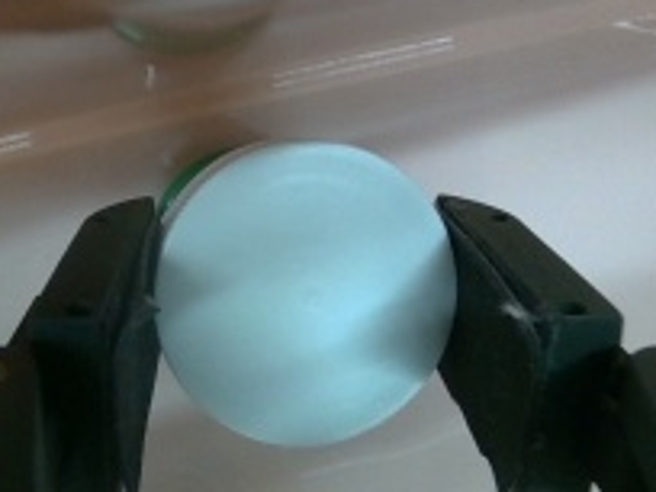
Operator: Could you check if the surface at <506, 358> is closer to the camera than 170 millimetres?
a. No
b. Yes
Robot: b.
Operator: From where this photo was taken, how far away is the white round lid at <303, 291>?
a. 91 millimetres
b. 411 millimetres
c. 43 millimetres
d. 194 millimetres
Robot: a.
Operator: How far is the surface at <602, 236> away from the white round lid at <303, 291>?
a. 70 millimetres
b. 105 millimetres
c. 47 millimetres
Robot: b.
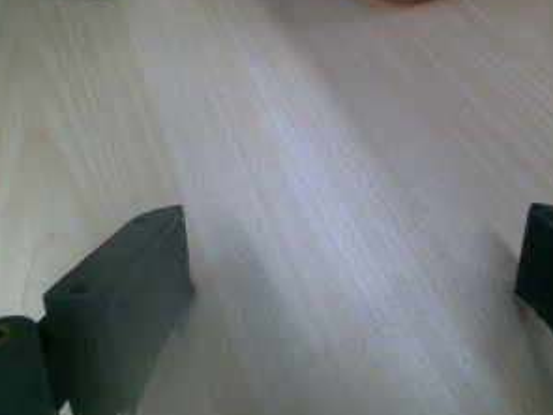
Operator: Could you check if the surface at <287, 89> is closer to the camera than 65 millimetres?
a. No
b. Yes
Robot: a.
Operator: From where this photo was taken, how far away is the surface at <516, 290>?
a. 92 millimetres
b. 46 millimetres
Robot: a.
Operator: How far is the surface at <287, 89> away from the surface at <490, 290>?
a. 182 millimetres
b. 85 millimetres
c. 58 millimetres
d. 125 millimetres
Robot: b.
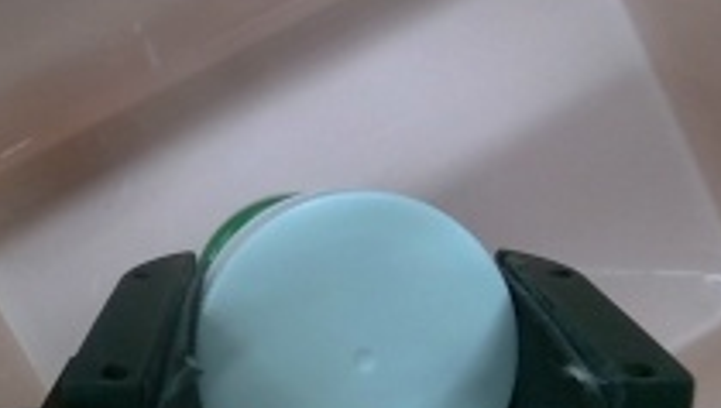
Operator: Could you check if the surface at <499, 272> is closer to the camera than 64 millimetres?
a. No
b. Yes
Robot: a.
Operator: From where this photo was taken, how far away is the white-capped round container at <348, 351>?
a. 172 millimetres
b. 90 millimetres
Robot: b.
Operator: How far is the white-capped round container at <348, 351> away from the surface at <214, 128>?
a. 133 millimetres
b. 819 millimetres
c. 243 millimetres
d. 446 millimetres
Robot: a.
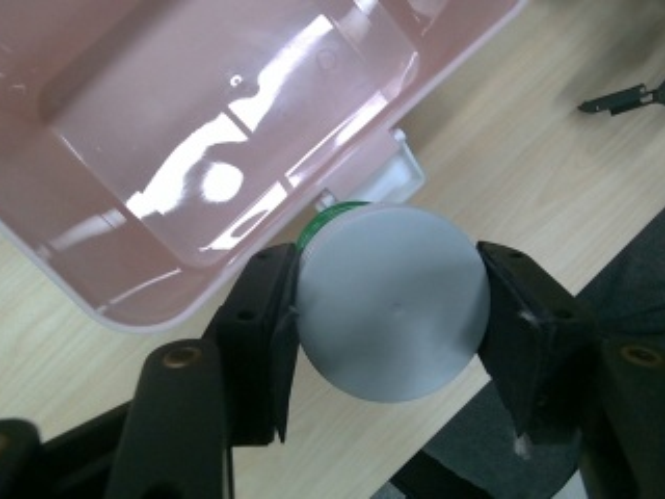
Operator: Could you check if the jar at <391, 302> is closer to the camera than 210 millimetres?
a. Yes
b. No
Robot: a.
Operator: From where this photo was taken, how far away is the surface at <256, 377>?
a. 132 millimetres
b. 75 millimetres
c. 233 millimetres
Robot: b.
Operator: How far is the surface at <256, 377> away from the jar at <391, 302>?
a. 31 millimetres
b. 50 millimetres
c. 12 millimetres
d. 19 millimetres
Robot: a.
